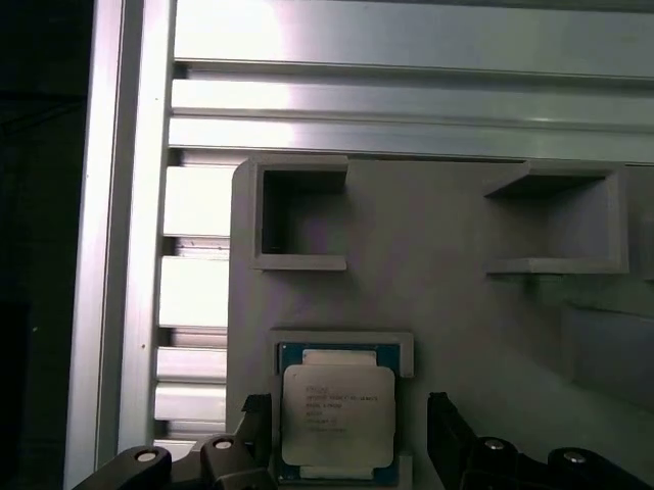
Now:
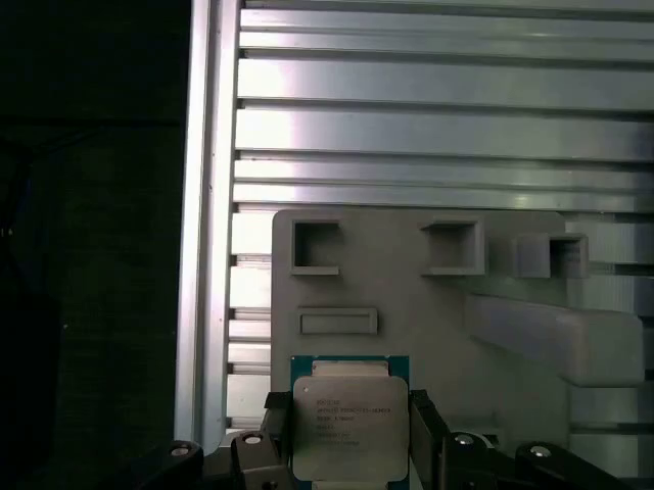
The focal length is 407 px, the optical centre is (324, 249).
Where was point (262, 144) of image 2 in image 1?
[219, 53]
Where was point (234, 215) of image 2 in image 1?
[170, 170]
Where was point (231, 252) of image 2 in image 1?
[164, 230]
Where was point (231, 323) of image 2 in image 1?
[161, 353]
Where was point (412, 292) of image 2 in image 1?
[471, 303]
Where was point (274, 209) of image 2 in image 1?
[237, 161]
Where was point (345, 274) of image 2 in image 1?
[356, 269]
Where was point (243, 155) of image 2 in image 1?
[188, 71]
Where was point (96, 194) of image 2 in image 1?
[72, 183]
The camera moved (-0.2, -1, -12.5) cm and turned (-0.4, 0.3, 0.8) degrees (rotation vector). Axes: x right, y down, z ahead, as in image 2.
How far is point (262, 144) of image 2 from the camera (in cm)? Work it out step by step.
In image 1: (219, 53)
Lens distortion: small
With the camera's turn undone = (219, 53) rotated by (0.4, -0.3, -0.8) degrees = (214, 51)
Parallax in y = 51 − 144 = -93 px
Pixels from centre = 51 − 249 = -198 px
Depth = (focal length × move down − pixels from centre × move ahead) ÷ parallax = (407 × (-1) − (-198) × (-12.5)) ÷ (-93) = (-407 − 2475) ÷ (-93) = -2882 ÷ (-93) = 31.0 cm
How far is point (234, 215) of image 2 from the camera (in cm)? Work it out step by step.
In image 1: (170, 170)
Lens distortion: small
With the camera's turn undone = (170, 170) rotated by (0.4, -0.3, -0.8) degrees = (166, 169)
Parallax in x = 166 − 234 = -68 px
Pixels from centre = 166 − 324 = -158 px
Depth = (focal length × move right − pixels from centre × move ahead) ÷ parallax = (407 × (-0.2) − (-158) × (-12.5)) ÷ (-68) = (-81.4 − 1975) ÷ (-68) = -2056.4 ÷ (-68) = 30.2 cm
